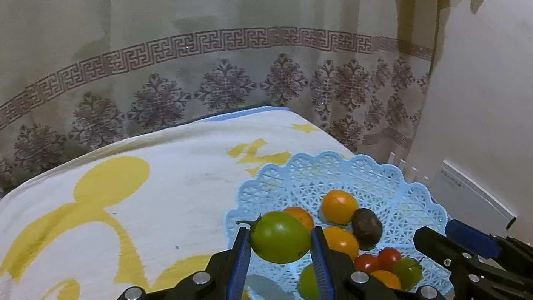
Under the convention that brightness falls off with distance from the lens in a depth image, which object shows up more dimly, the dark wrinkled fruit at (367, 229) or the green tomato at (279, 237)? the dark wrinkled fruit
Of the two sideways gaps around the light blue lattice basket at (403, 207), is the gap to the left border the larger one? yes
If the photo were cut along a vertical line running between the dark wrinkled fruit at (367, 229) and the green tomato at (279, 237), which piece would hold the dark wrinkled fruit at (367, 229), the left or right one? right
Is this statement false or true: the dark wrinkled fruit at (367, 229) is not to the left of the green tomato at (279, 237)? true
